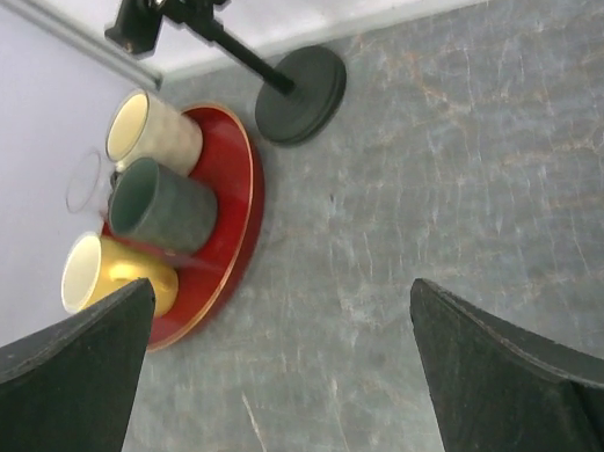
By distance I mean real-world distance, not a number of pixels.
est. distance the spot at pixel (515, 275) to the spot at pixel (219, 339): 11.0in
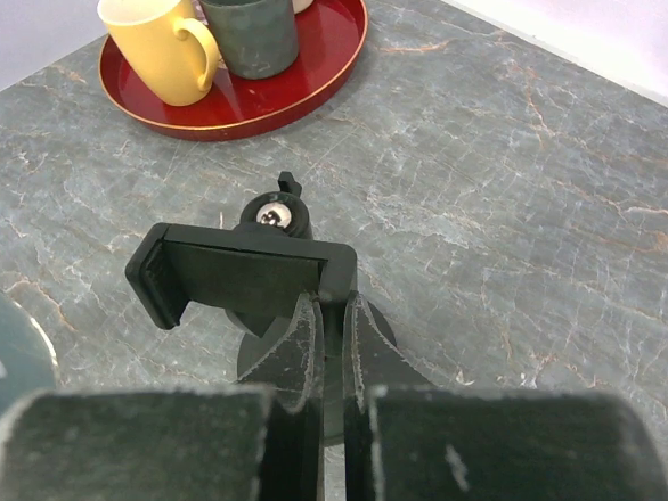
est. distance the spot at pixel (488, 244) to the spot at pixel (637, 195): 5.3in
